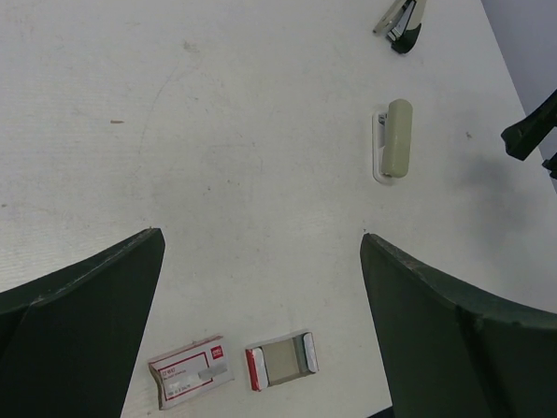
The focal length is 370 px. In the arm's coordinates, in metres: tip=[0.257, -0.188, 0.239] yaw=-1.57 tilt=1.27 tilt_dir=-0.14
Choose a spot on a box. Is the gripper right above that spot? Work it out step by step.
Box: pixel (194, 368)
Where the gripper would land: (168, 291)
Error right in the picture ≈ 0.028 m
Error up in the picture ≈ -0.066 m
Picture right, in the arm's axes = (cos(yaw), sin(yaw)) = (cos(-1.57), sin(-1.57)) = (0.001, -1.000)
Picture up, in the arm's axes = (-sin(yaw), cos(yaw)) = (1.000, 0.001)
Move = error right × picture right + error up × picture up = 0.028 × (0.001, -1.000) + (-0.066) × (1.000, 0.001) = (-0.066, -0.028) m
New position = tip + move = (0.257, -0.188) + (-0.066, -0.028) = (0.191, -0.216) m
Distance to move = √((-0.066)² + (-0.028)²) = 0.072 m
Lined up (within 0.02 m)? 0.072 ≥ 0.02, so no
